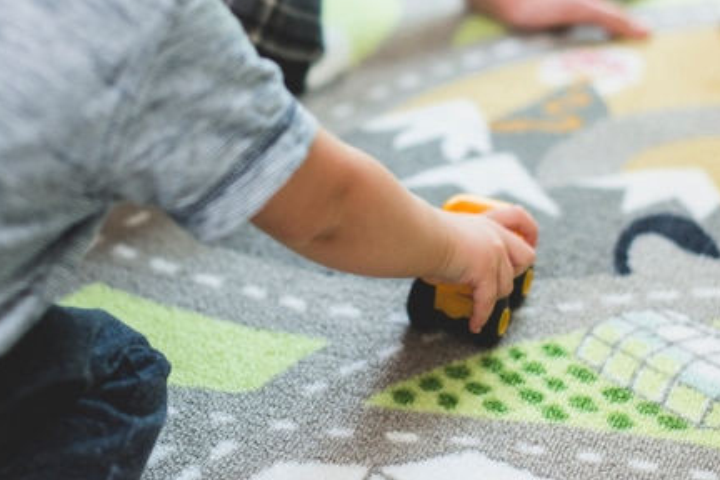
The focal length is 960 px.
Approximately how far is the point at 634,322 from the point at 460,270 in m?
0.21

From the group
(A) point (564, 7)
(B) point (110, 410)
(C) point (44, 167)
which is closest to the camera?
(C) point (44, 167)

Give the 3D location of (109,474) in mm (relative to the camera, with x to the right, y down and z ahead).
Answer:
(-169, 157, 648)

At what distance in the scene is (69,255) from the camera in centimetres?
59

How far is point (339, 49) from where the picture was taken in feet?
4.03

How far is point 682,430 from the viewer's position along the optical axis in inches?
30.5

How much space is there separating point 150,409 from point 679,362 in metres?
0.44

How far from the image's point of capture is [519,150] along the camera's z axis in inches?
42.2

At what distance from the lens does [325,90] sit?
1.18 m

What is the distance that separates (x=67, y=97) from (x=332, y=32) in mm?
780

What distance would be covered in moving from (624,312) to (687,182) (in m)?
0.22

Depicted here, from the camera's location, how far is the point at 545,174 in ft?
3.41

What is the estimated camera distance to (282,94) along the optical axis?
590mm

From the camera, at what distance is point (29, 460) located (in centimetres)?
62

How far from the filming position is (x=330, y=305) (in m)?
0.89

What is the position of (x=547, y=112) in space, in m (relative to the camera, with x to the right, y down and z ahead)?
(0.22, -0.15, 1.13)

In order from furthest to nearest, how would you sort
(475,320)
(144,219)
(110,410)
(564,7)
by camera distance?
(564,7)
(144,219)
(475,320)
(110,410)

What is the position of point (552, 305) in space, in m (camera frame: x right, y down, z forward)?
(0.18, 0.06, 0.89)

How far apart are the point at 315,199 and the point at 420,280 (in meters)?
0.23

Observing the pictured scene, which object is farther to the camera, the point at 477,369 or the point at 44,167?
the point at 477,369

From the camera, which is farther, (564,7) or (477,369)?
(564,7)

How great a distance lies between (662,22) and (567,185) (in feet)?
1.26

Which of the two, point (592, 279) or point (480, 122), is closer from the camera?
point (592, 279)
